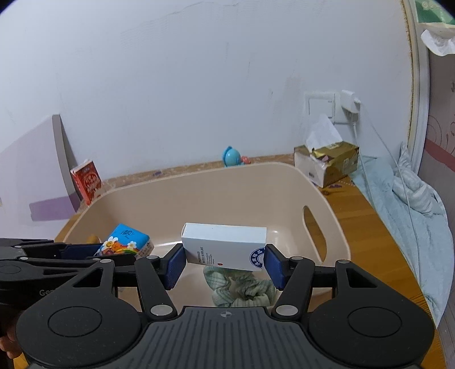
How long is the white box at its longest point in cm?
5.1 centimeters

How far away does the white box sit from the point where this was shot in cm?
12.8 centimeters

